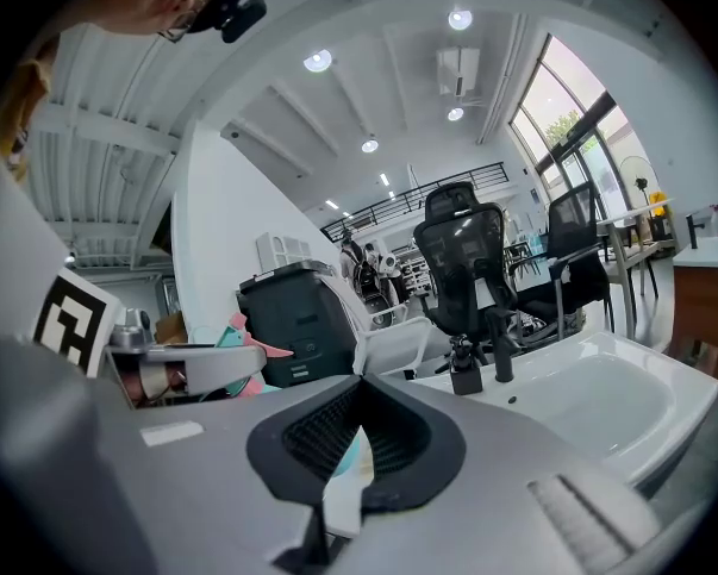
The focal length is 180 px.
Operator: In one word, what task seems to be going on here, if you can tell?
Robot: Unclear
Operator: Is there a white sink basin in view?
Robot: Yes, there is a white sink basin on the right side.
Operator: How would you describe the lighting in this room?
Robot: Bright and fairly even
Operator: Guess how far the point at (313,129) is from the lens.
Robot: Around 4.26 m.
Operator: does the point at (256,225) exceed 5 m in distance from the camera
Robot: No.
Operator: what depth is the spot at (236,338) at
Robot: Around 0.15 m.
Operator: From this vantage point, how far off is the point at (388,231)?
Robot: Around 5.64 m.
